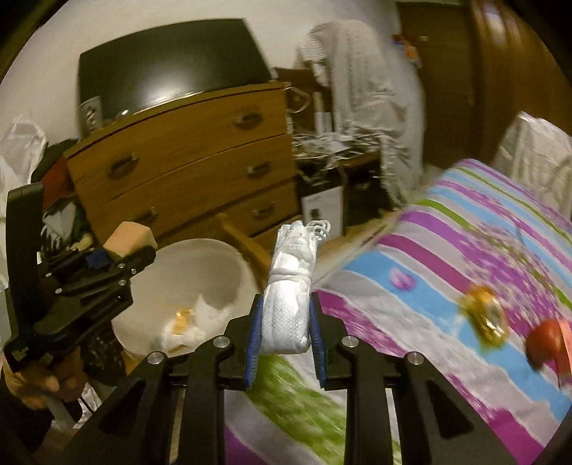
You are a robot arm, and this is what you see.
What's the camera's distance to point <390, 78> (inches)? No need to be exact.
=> 38 in
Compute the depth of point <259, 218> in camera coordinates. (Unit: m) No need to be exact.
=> 0.86 m
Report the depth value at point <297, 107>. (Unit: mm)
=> 1016 mm
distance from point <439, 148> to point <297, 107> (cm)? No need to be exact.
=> 172 cm
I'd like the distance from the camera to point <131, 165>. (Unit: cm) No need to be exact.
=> 48 cm
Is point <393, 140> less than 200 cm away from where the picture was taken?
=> Yes
